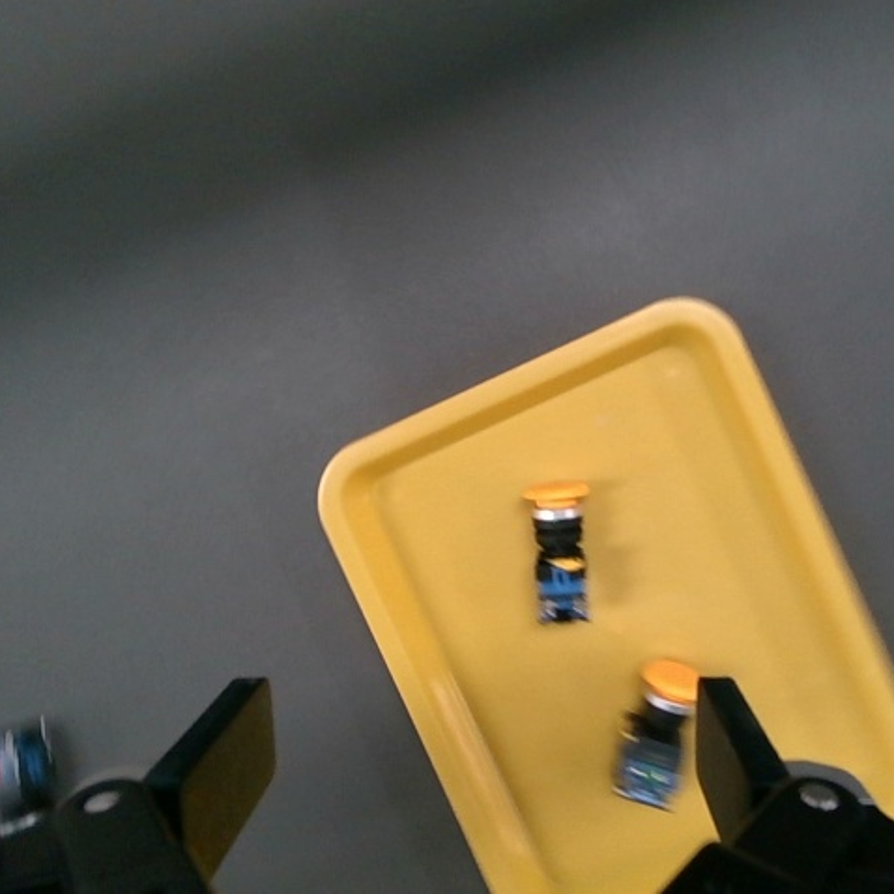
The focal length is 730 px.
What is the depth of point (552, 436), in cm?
44.0
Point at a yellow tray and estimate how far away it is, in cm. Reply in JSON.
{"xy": [719, 571], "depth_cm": 43.5}
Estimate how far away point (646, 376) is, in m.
0.432
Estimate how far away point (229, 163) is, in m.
0.456
